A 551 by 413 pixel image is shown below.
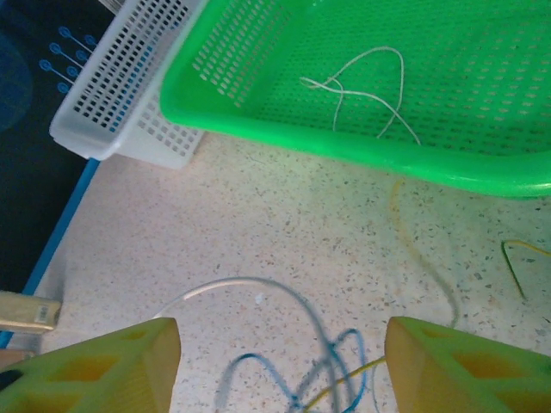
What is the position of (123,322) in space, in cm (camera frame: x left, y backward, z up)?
(17.6, -38.4, -12.9)

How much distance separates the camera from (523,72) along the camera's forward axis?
230 millimetres

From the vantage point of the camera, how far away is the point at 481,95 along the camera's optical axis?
0.24 meters

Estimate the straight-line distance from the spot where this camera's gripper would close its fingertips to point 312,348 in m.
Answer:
0.17

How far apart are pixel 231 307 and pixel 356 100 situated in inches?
8.65

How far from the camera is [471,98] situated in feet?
0.80

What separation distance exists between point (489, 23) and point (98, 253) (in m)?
0.52

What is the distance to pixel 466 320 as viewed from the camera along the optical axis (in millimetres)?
198

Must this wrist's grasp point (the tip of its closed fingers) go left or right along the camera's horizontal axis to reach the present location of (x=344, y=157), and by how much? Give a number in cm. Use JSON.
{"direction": "right", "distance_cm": 3.4}

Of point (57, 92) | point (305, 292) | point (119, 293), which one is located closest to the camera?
point (305, 292)

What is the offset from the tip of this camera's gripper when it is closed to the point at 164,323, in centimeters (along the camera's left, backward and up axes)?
(3.0, 0.7, 0.5)

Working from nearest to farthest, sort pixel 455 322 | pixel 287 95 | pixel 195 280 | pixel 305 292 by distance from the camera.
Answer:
pixel 455 322 → pixel 305 292 → pixel 195 280 → pixel 287 95

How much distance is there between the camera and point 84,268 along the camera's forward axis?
48.4 centimetres

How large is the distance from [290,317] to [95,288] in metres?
0.31

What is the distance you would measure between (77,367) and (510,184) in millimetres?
148

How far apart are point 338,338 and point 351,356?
15 millimetres

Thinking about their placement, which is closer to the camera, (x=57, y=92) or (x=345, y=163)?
(x=345, y=163)

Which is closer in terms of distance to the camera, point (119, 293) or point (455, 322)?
point (455, 322)

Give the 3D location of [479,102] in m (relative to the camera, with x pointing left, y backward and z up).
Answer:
(-0.145, -0.240, 0.077)

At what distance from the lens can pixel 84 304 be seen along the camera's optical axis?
446mm

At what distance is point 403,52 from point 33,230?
0.66 metres

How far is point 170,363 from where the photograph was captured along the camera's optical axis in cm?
8.8

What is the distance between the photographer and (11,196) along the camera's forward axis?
1.902ft

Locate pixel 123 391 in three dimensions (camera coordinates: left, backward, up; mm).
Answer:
(29, -63, -35)

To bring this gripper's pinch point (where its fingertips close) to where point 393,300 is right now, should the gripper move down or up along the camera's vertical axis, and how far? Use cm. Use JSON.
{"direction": "down", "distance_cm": 2.6}

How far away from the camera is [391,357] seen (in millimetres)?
90

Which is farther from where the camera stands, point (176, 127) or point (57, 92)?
point (57, 92)
